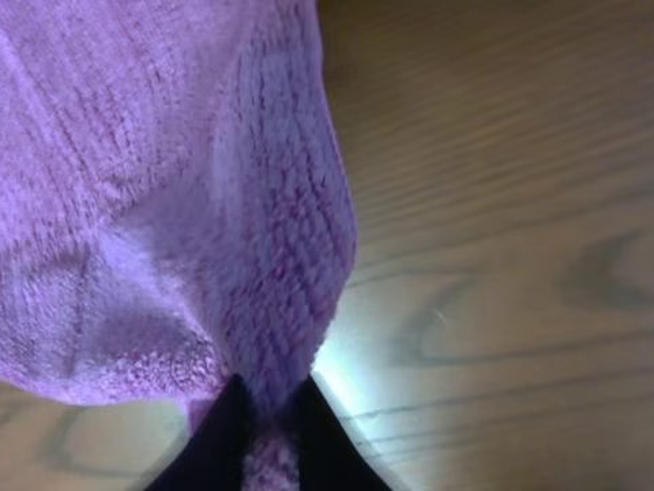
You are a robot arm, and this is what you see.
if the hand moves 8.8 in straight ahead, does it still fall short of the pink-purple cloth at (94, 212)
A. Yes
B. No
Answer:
B
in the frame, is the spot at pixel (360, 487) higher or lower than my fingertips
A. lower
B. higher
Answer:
A
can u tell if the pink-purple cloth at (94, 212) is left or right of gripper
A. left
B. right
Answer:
A
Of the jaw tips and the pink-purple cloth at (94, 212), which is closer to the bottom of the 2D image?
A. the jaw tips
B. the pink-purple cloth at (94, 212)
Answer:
A
